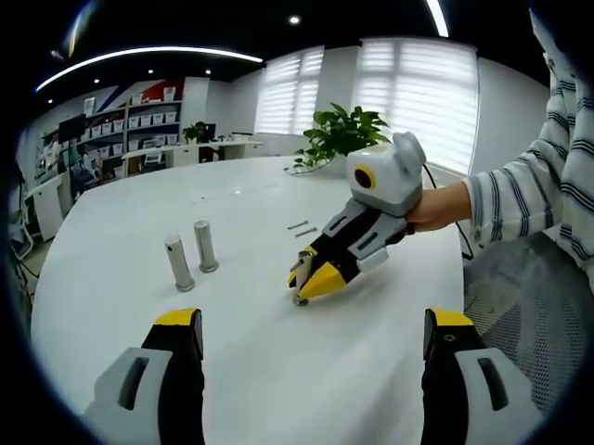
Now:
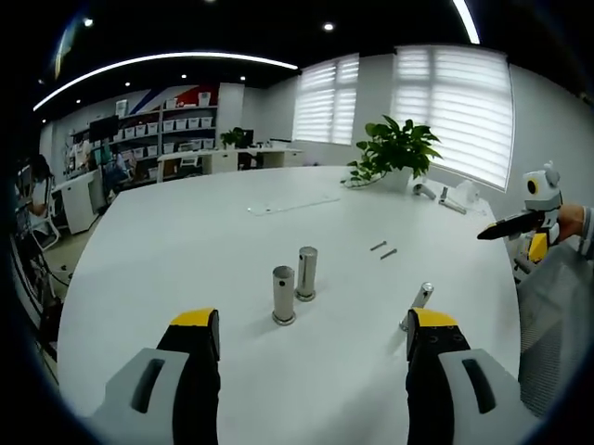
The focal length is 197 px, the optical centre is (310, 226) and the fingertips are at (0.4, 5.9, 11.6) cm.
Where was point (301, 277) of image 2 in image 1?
[201, 249]
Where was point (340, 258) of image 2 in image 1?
[254, 236]
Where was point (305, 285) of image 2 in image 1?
[205, 256]
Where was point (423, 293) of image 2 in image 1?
[300, 261]
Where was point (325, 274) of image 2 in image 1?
[234, 250]
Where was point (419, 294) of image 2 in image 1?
[296, 261]
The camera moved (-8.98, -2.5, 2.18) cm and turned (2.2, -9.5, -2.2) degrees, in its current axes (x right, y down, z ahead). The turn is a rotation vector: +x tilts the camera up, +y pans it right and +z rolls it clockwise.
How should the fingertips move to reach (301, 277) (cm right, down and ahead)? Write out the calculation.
Same point in image 1: (201, 249)
Lens distortion: too large to triangulate
Estimated depth ≈ 21.5 cm
Right of the camera ≈ -1.0 cm
Down from the camera ≈ 5.8 cm
Offset = (right, down, depth) - fingertips = (-1.0, 5.8, 21.5) - (0.4, 5.9, 11.6) = (-1.4, -0.1, 9.9) cm
Would the fingertips close on that exact spot? no
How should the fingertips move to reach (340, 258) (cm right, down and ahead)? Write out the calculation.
Same point in image 1: (254, 236)
Lens distortion: small
With the camera's turn undone = (254, 236) rotated by (-2.2, 9.5, 2.2) degrees = (287, 242)
Parallax in x = 287 - 340 = -53 px
Pixels from centre = 287 - 310 = -23 px
Depth = (focal length * move right - pixels from centre * move ahead) / parallax = (197 * (-8.98) - (-23) * 2.18) / (-53) = (-1769.06 - (-50.14)) / (-53) = -1718.92 / (-53) = 32.4 cm
Right of the camera = (x - centre x) * depth / focal length = (340 - 310) * 32.4 / 197 = 4.9 cm
Down from the camera = (y - centre y) * depth / focal length = (258 - 226) * 32.4 / 197 = 5.3 cm
Offset = (right, down, depth) - fingertips = (4.9, 5.3, 32.4) - (0.4, 5.9, 11.6) = (4.5, -0.6, 20.8) cm
Would the fingertips close on that exact spot? no
